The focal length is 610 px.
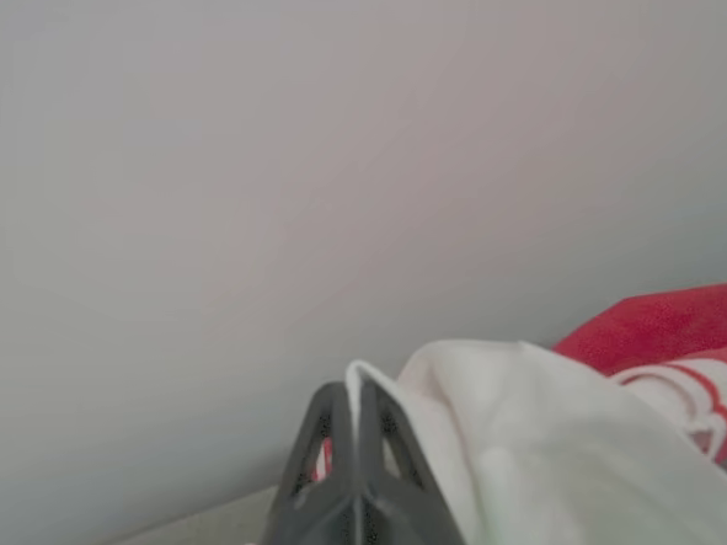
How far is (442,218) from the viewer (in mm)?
363

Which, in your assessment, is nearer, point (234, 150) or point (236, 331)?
point (234, 150)

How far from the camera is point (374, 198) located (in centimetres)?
34.0

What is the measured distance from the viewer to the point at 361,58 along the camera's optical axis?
0.944 ft

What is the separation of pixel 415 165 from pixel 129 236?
6.13 inches

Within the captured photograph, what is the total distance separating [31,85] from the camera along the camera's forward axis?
0.822ft

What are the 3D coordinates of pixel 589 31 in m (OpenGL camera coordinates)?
(0.116, 0.123, -0.315)

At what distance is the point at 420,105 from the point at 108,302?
0.198 metres

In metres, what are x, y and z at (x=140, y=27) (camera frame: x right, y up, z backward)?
(-0.091, 0.100, -0.250)

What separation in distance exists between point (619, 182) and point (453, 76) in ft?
0.483

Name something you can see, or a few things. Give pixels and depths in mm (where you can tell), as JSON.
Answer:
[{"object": "plain white wall", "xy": [64, 191], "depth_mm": 284}, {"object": "garment", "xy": [618, 500]}]

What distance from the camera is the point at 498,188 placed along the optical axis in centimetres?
36.2

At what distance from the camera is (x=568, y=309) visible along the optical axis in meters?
0.448

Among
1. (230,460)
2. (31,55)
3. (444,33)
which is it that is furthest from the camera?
(230,460)

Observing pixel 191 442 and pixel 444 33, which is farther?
pixel 191 442

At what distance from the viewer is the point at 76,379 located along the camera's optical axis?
0.357 m

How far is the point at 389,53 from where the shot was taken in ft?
0.953

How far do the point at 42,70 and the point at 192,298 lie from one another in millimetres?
142
